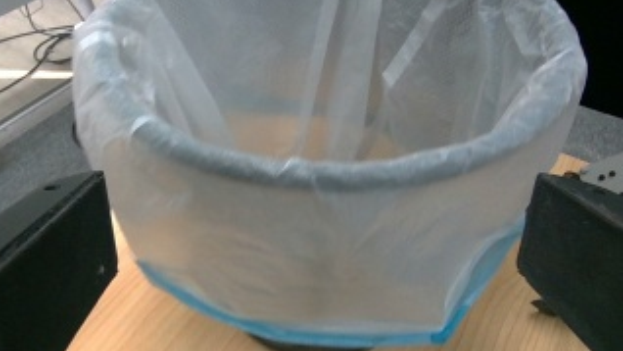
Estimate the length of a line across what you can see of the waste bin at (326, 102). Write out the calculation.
Physical size: about 20.7 cm
Edge pixels: (87, 152), (557, 152)
Size in pixels = 557 - 87 = 470 px
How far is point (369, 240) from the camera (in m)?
0.17
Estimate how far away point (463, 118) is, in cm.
28.8
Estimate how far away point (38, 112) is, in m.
1.60
